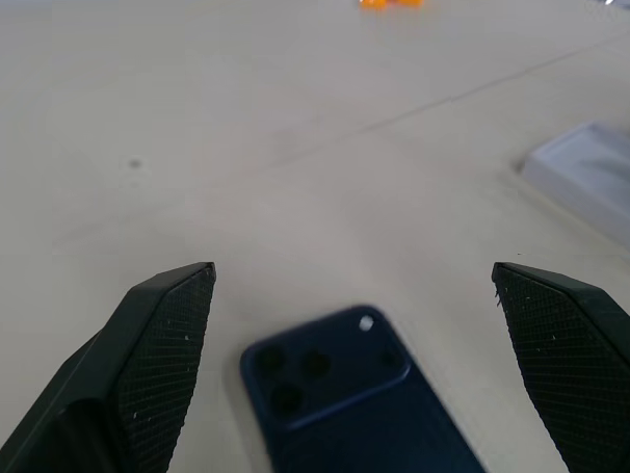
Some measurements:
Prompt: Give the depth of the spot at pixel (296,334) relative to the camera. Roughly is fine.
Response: 19 centimetres.

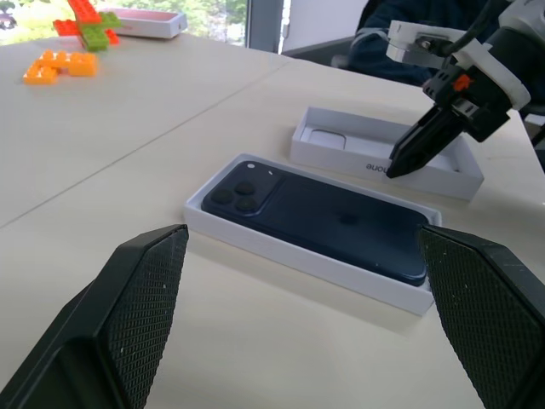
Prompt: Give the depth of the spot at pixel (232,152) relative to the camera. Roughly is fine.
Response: 32 centimetres.

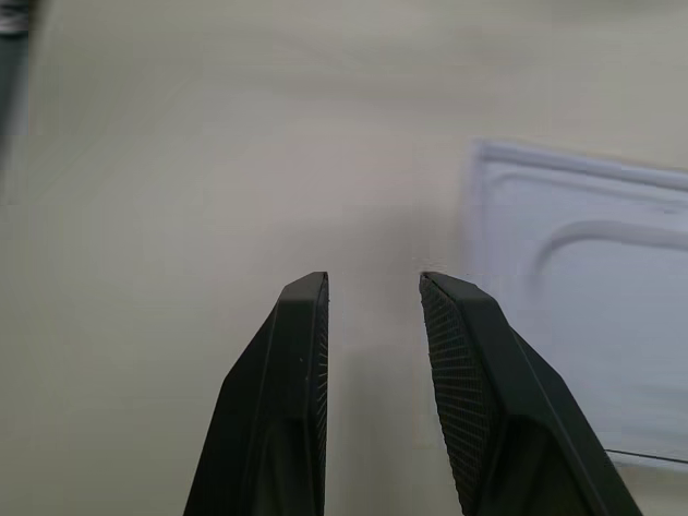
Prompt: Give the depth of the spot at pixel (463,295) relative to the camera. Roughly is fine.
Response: 8 centimetres.

